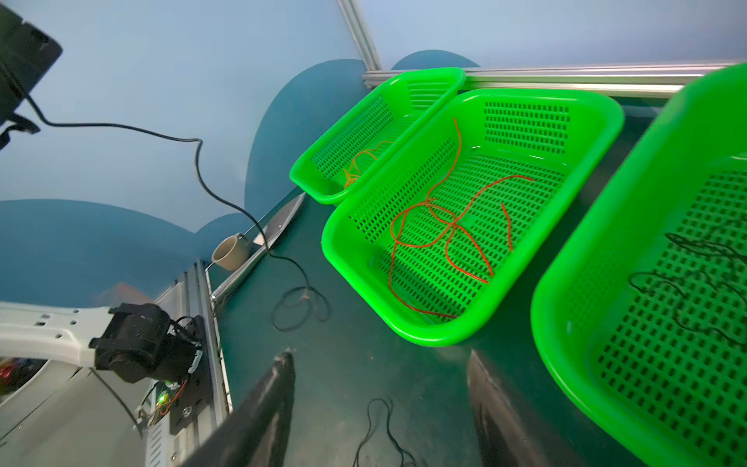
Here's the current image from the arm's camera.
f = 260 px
fingertips to the green perforated plastic basket at x=543, y=135: 0.442 m.
